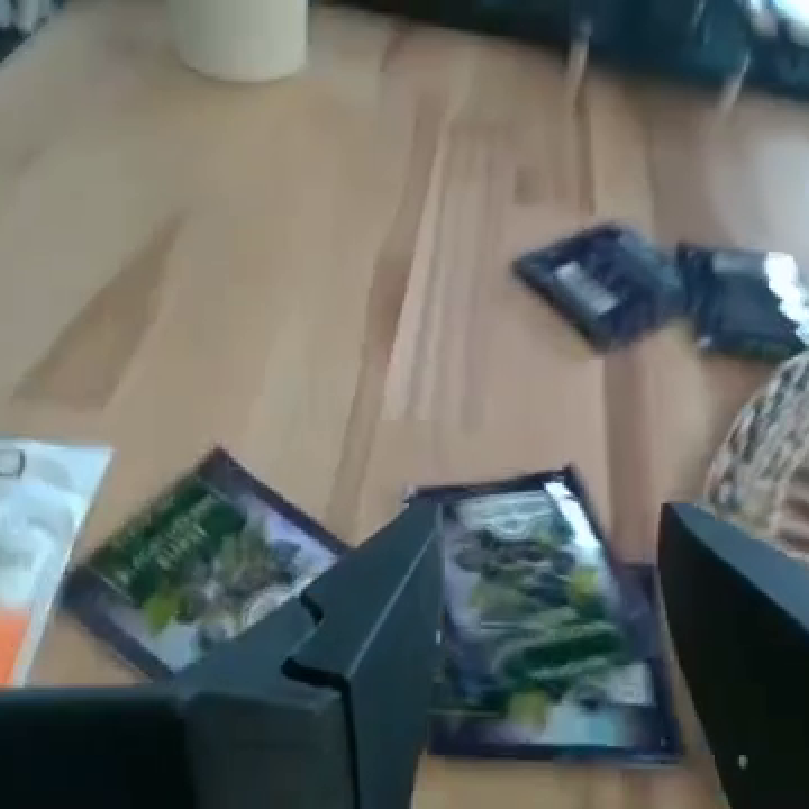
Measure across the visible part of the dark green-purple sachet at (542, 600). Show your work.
Actual span ≈ 9.2 cm
Endpoints: (535, 474), (552, 755)
Span in the image = √((552 - 535)² + (755 - 474)²) = 282 px
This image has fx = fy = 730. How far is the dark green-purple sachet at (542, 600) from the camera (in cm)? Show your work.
Depth = focal length × actual span / span in the image = 730 × 9.2 / 282 = 23.8 cm
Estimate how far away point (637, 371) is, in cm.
30.9
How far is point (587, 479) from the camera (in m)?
0.268
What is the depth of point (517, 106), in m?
0.438
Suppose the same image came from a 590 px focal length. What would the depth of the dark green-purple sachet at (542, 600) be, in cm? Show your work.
Depth = focal length × actual span / span in the image = 590 × 9.2 / 282 = 19.2 cm
